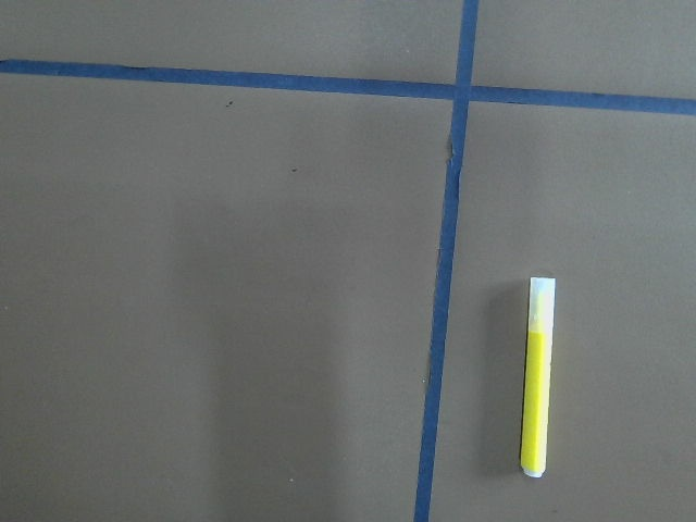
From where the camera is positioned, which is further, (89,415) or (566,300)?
(89,415)

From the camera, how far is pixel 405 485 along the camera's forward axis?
0.350 meters

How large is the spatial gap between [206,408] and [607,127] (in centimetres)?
33.6

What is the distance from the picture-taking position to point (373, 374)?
35.0 cm

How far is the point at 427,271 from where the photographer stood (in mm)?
345

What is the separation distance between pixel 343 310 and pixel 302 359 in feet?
0.147

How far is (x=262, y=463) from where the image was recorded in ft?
1.172

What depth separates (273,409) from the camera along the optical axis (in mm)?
355

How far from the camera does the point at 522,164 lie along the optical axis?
0.338 m

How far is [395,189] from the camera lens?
1.130 feet

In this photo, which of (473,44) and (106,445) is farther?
(106,445)

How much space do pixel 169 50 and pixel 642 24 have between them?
320 mm

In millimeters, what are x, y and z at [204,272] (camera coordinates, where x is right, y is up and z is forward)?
(-102, -9, 356)

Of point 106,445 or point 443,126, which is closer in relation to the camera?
point 443,126

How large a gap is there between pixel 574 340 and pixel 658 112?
16.1 cm

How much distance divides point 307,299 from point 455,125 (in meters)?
0.156

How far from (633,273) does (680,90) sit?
0.406 ft

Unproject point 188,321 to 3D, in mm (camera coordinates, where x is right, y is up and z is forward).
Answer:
(-114, -44, 358)

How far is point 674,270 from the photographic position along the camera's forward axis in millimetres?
333

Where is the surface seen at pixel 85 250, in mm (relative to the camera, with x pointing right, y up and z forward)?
(-190, 6, 362)

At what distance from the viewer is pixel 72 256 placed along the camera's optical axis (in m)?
0.362
